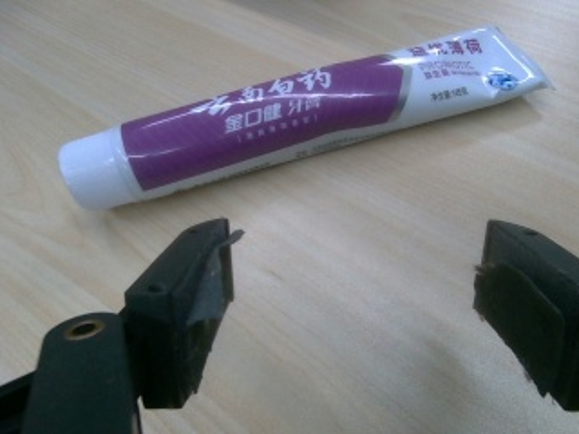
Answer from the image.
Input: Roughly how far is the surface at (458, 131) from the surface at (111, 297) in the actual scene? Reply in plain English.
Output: As the crow flies, the surface at (458, 131) to the surface at (111, 297) is 6 in.
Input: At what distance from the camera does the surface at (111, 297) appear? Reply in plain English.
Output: The camera is separated from the surface at (111, 297) by 6 in.
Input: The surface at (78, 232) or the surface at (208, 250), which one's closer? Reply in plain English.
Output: Out of the surface at (208, 250) and the surface at (78, 232), closest to the camera is the surface at (208, 250).
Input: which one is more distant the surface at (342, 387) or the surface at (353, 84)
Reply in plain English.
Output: Comparing the surface at (353, 84) and the surface at (342, 387), the more distant object is the surface at (353, 84).
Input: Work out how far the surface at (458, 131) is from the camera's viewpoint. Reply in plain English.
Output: From the viewpoint of this photo, the surface at (458, 131) is 7 in away.
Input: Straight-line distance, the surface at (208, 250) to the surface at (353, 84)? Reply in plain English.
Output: The estimated distance from the surface at (353, 84) to the surface at (208, 250) is 4 in.
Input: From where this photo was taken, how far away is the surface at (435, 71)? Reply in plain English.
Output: The z-distance from the camera to the surface at (435, 71) is 6 in.
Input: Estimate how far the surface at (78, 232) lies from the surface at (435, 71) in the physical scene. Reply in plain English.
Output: The straight-line distance between the surface at (435, 71) and the surface at (78, 232) is 6 in.
